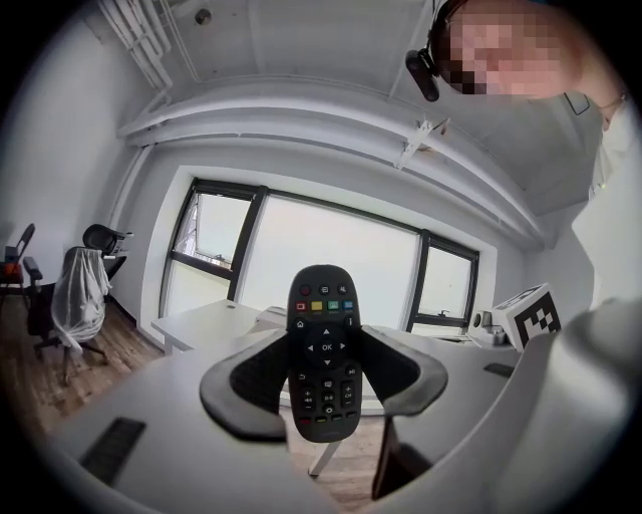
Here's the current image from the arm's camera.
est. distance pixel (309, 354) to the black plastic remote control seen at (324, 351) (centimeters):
1.1
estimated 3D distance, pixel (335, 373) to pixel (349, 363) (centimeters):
1.3
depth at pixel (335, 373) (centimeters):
9.3
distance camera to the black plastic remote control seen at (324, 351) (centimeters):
9.5
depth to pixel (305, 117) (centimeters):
77.2
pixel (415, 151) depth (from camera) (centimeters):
80.8
